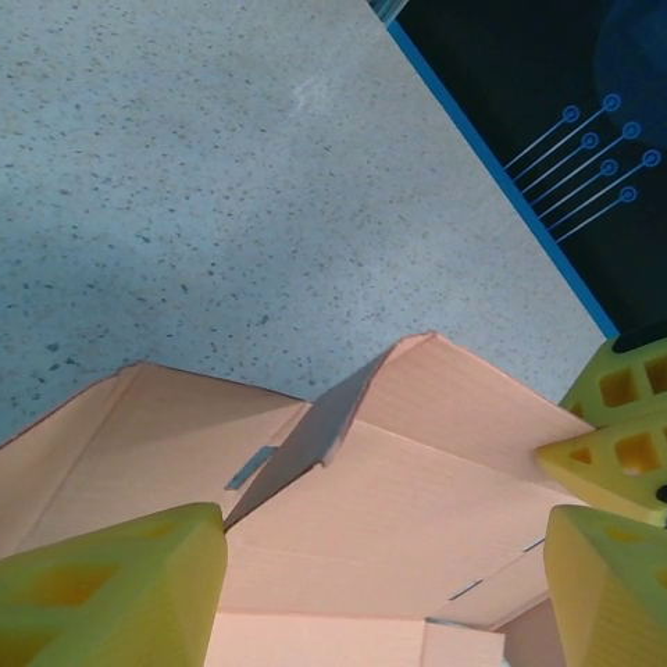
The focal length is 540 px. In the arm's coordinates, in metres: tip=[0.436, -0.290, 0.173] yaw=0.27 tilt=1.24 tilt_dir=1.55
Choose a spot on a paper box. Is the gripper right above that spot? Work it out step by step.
Paper box: pixel (385, 506)
Where the gripper would land: (108, 640)
Error right in the image ~ 0.044 m
Error up in the image ~ 0.030 m
Image right, in the arm's axes = (cos(yaw), sin(yaw)) = (cos(0.27), sin(0.27)) = (0.964, 0.267)
Image up, in the arm's axes = (-sin(yaw), cos(yaw)) = (-0.267, 0.964)
Move = error right * image right + error up * image up = 0.044 * (0.964, 0.267) + 0.030 * (-0.267, 0.964) = (0.034, 0.041) m
Goal = tip + move = (0.436, -0.290) + (0.034, 0.041) = (0.470, -0.249) m
Distance to move = sqrt(0.034**2 + 0.041**2) = 0.053 m
Lined up (within 0.02 m)? 0.053 >= 0.02, so no
